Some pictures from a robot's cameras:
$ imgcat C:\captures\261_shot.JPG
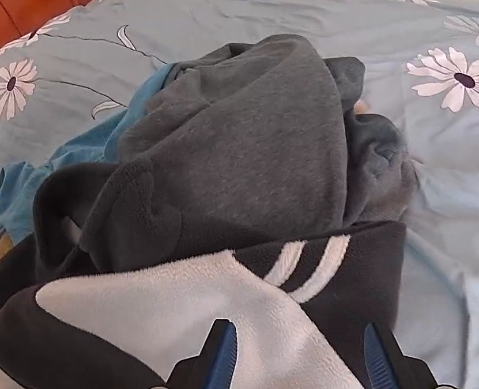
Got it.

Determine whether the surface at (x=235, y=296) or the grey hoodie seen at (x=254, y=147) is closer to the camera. It's the surface at (x=235, y=296).
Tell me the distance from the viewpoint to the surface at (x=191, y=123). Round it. Somewhere near 0.22 m.
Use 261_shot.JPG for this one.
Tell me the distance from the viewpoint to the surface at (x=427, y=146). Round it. 0.36 m.
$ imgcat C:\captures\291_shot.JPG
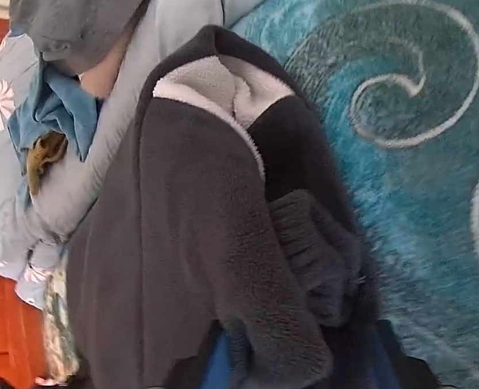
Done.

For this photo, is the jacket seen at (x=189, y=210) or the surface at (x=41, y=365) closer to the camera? The jacket seen at (x=189, y=210) sits closer.
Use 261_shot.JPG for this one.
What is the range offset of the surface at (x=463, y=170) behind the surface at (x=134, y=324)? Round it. Roughly 0.13 m farther from the camera.
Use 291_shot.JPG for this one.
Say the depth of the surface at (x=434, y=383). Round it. The surface at (x=434, y=383) sits about 0.07 m away.
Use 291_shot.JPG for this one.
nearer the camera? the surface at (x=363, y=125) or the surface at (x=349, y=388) The surface at (x=349, y=388) sits closer.
